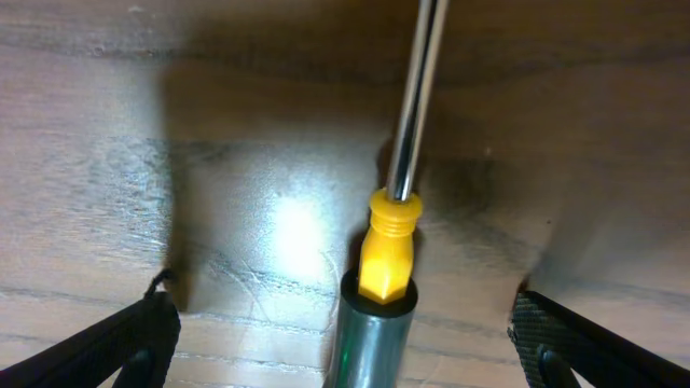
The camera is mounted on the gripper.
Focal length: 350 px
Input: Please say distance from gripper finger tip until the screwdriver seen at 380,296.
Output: Approximately 24 mm.
